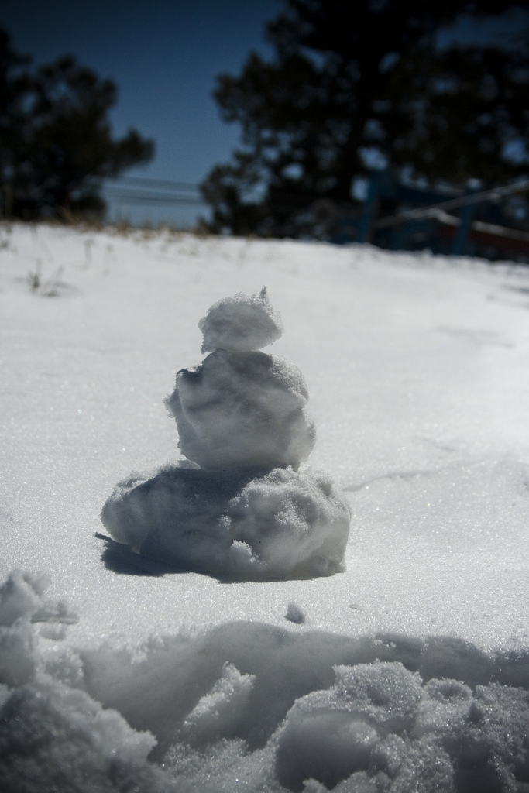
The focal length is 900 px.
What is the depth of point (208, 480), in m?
0.736
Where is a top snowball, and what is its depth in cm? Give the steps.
Pixel: (240, 324)
Endpoints: (202, 332), (279, 316)
Size in the image = sqrt((279 - 202)**2 + (332 - 316)**2) = 79 px
Actual size ~ 6.5 cm
Distance = focal length * actual size / size in the image = 900 * 6.5 / 79 = 74.1 cm
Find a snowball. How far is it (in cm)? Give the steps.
Pixel: (232, 521)
Endpoints: (101, 514), (346, 530)
Size in the image = sqrt((346 - 101)**2 + (530 - 514)**2) = 246 px
Actual size ~ 19.6 cm
Distance = focal length * actual size / size in the image = 900 * 19.6 / 246 = 71.7 cm
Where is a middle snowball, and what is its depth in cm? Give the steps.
Pixel: (242, 411)
Endpoints: (167, 399), (313, 424)
Size in the image = sqrt((313 - 167)**2 + (424 - 399)**2) = 148 px
Actual size ~ 12.2 cm
Distance = focal length * actual size / size in the image = 900 * 12.2 / 148 = 74.2 cm
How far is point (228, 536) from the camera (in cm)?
69.6
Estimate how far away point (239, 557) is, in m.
0.689
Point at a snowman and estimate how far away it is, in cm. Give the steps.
Pixel: (237, 464)
Endpoints: (232, 578), (244, 295)
Size in the image = sqrt((244 - 232)**2 + (578 - 295)**2) = 283 px
Actual size ~ 23.2 cm
Distance = focal length * actual size / size in the image = 900 * 23.2 / 283 = 73.8 cm
